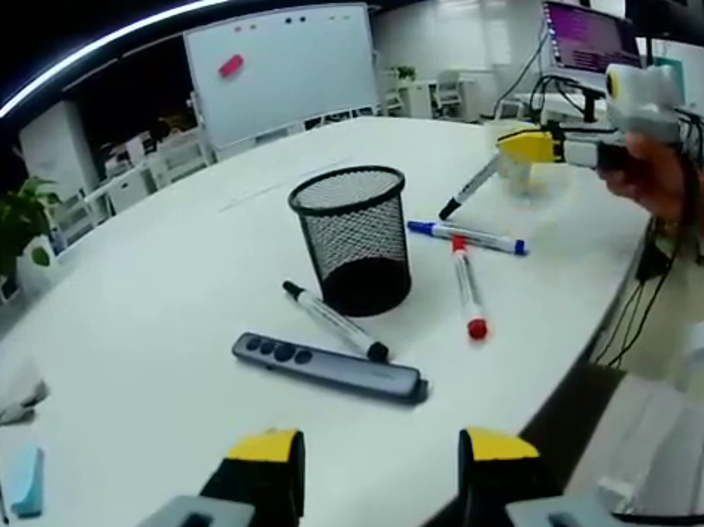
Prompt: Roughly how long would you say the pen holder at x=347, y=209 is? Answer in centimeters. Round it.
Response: The overall length of the pen holder at x=347, y=209 works out to 13 cm.

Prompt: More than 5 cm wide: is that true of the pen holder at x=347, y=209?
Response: yep

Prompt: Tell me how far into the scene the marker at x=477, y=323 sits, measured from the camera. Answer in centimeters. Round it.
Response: The marker at x=477, y=323 sits 21 cm from the camera.

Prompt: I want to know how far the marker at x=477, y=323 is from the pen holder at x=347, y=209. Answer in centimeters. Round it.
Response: The marker at x=477, y=323 and the pen holder at x=347, y=209 are 12 cm apart.

